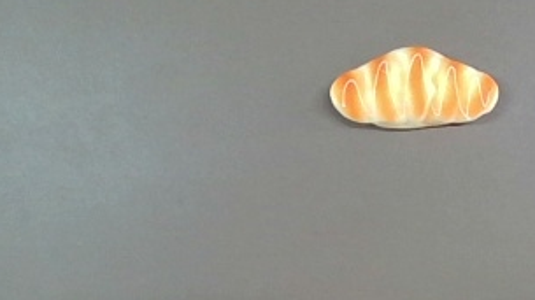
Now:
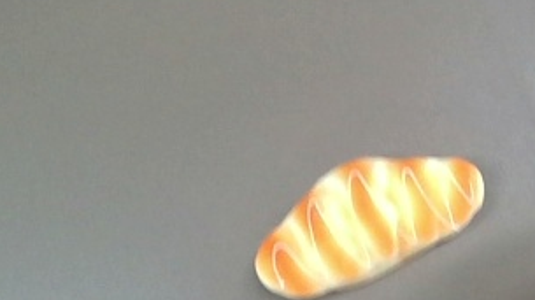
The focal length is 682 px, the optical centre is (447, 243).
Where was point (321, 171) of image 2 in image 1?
[398, 45]
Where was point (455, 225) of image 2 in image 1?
[468, 116]
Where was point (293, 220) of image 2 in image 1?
[367, 68]
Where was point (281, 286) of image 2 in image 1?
[342, 107]
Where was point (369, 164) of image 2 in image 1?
[430, 53]
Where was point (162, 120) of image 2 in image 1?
out of view
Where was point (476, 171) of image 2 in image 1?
[496, 88]
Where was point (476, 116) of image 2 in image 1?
[512, 52]
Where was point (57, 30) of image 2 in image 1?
out of view
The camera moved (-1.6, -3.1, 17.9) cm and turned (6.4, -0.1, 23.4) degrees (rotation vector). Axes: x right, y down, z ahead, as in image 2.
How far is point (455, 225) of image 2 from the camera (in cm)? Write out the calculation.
Match in image 1: (468, 116)
Lens distortion: small
Without the rotation = (468, 116) rotated by (-6.4, 0.1, -23.4) degrees = (433, 193)
Shift in y = 193 − 225 = -32 px
Pixels from centre = 193 − 243 = -50 px
Depth = (focal length × move down − pixels from centre × move ahead) / shift = (682 × (-3.1) − (-50) × 17.9) / (-32) = (-2114.2 − (-895)) / (-32) = -1219.2 / (-32) = 38.1 cm
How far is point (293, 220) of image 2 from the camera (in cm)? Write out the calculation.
Match in image 1: (367, 68)
Lens distortion: small
Without the rotation = (367, 68) rotated by (-6.4, 0.1, -23.4) degrees = (323, 190)
Shift in x = 323 − 293 = 30 px
Pixels from centre = 323 − 447 = -124 px
Depth = (focal length × move right − pixels from centre × move ahead) / shift = (682 × (-1.6) − (-124) × 17.9) / 30 = (-1091.2 − (-2219.6)) / 30 = 1128.4 / 30 = 37.6 cm
